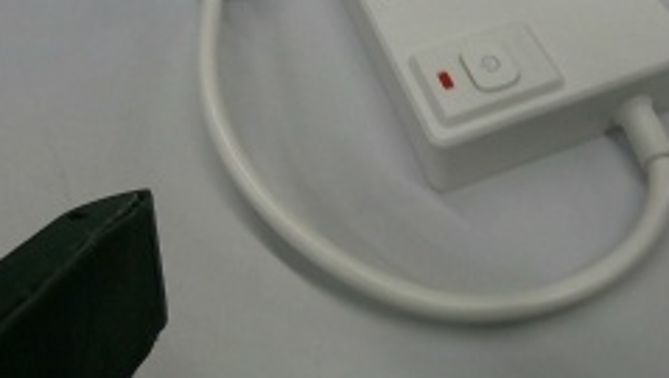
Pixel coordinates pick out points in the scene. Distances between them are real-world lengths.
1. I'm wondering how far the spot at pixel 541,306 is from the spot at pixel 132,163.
13.9 centimeters
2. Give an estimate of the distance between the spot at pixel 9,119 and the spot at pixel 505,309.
18.7 centimeters
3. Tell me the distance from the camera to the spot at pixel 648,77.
16.7 centimeters
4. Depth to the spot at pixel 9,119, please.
23.2 centimeters
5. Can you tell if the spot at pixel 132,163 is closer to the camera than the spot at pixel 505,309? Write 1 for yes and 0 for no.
0
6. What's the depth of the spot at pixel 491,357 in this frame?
15.7 centimeters
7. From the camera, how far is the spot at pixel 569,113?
16.9 centimeters
